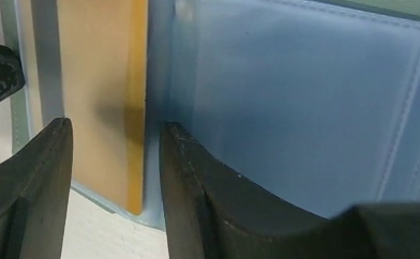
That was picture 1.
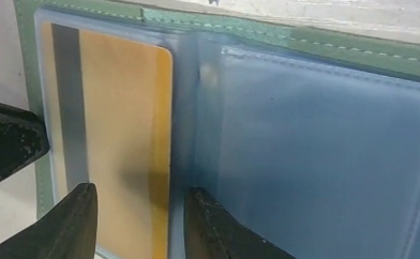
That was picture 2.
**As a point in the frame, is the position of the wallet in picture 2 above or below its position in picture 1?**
below

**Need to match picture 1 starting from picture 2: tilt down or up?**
down

